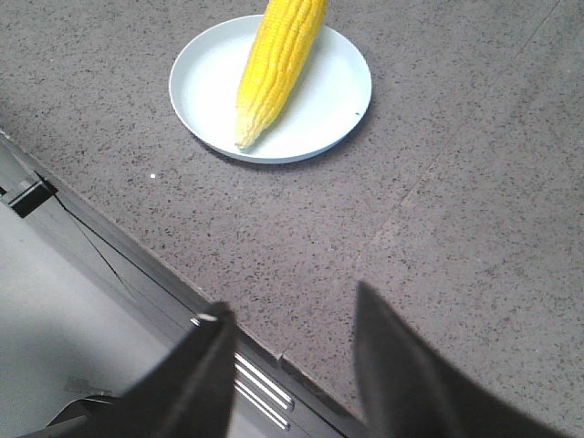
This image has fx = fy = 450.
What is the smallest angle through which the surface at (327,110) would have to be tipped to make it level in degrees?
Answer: 3 deg
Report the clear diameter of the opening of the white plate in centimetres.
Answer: 17.6 cm
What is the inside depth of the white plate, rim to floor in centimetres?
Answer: 1.7 cm
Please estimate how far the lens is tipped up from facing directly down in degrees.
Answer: 30 deg
